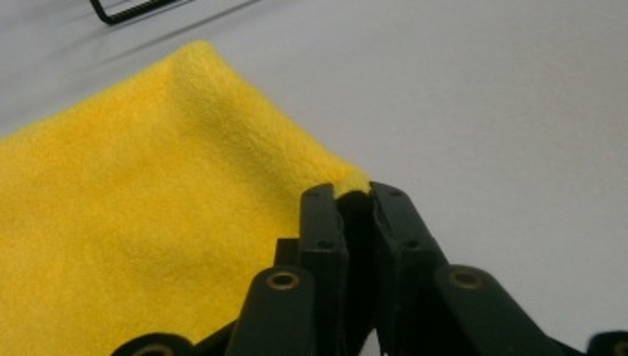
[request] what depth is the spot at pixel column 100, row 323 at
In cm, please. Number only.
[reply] 12.0
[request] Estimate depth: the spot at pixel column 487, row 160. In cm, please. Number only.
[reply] 18.9
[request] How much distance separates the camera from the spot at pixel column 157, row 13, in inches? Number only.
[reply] 8.8
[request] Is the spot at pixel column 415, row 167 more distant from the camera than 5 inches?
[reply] Yes.
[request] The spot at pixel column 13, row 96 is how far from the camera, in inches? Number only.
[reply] 7.5
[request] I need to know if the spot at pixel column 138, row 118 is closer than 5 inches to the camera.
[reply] No.
